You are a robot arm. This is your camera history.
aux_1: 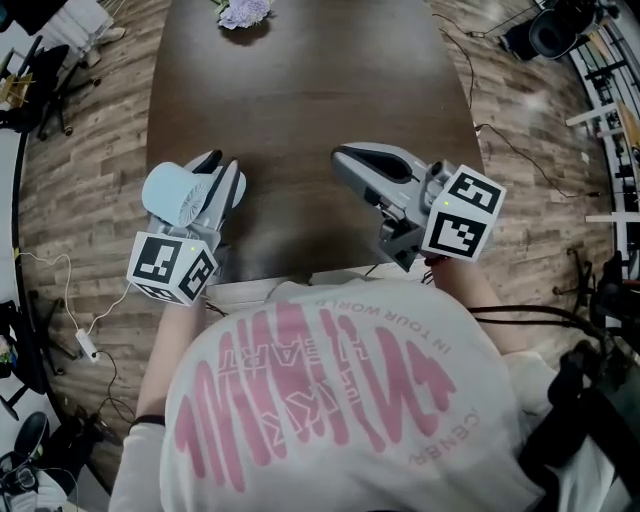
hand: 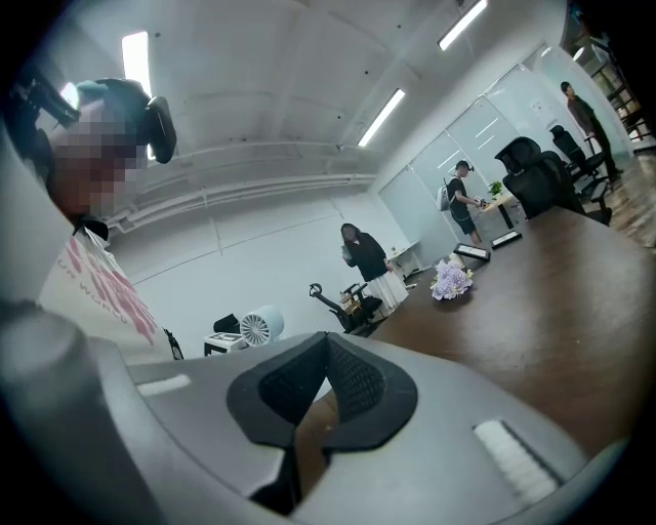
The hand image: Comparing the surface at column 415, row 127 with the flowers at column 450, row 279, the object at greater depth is the surface at column 415, row 127.
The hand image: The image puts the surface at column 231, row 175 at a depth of 2.54 m.
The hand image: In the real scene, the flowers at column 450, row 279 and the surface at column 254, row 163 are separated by 3.62 m, point to point.
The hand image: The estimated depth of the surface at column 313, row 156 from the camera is 3.05 m.
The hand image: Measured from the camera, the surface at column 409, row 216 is 3.56 m away.
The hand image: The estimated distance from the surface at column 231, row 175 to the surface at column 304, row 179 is 1.48 m.
